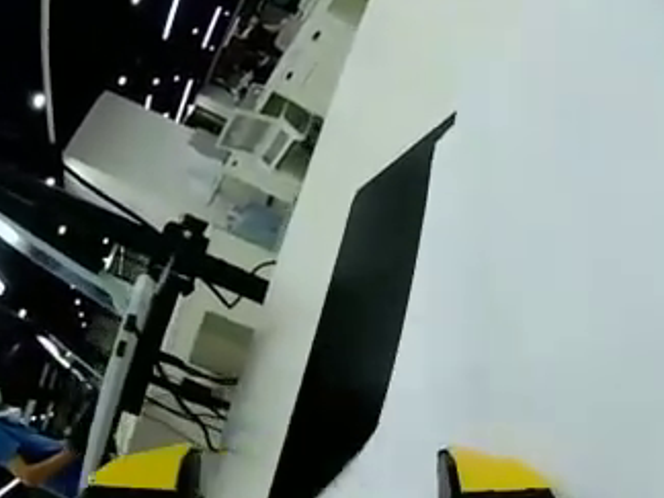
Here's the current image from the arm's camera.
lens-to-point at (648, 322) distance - 0.091 metres
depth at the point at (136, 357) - 0.348 metres
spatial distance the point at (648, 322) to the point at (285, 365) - 0.285 metres
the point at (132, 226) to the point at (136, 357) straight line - 0.223 metres
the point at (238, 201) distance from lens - 4.158 metres
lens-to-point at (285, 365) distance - 0.338 metres
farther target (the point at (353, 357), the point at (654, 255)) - The point at (353, 357)
